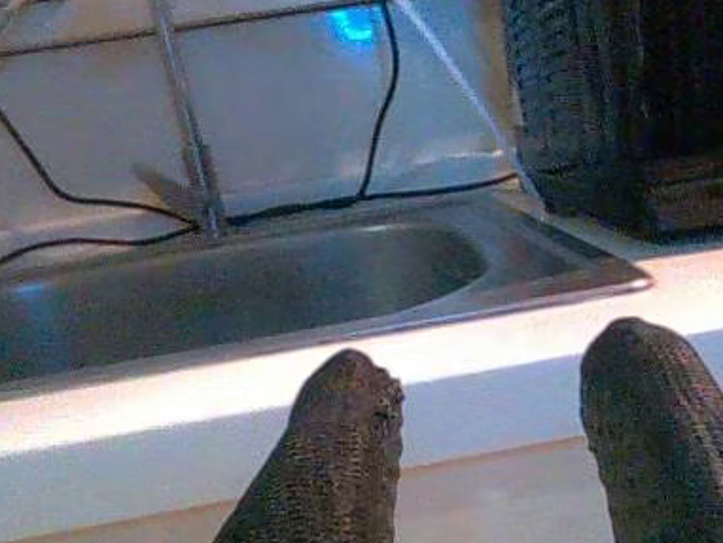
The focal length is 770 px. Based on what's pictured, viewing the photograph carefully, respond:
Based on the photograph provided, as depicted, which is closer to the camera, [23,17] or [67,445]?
[67,445]

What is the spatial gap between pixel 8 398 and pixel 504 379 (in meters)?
0.22

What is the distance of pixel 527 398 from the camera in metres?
0.29

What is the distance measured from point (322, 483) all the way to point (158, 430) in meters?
0.23

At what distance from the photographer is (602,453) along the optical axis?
0.314 feet

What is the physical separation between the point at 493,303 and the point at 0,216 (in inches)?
23.36

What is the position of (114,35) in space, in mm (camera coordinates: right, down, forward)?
(-217, -209, 727)

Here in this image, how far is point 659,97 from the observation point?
0.42 m

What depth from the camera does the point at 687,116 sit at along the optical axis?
1.408ft

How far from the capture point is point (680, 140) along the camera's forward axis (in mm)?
427

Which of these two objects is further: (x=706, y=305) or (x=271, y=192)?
(x=271, y=192)

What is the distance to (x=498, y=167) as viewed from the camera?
748 mm

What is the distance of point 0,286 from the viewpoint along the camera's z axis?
69.0 cm

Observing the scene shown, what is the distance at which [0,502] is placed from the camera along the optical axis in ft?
0.96

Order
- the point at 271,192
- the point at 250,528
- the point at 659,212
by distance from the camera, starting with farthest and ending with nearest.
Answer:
the point at 271,192 → the point at 659,212 → the point at 250,528

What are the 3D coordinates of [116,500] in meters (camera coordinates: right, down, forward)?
(-0.090, 0.085, 0.291)

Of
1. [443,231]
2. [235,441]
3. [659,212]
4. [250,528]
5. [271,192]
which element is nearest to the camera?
[250,528]

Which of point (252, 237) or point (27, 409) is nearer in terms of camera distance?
point (27, 409)

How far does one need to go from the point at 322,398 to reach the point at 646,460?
0.04 metres

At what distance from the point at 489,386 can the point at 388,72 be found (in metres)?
0.51

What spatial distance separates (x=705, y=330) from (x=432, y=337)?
4.45 inches

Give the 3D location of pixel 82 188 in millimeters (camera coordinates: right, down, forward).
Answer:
(-265, -78, 775)

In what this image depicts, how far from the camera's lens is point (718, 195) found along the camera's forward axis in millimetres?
411
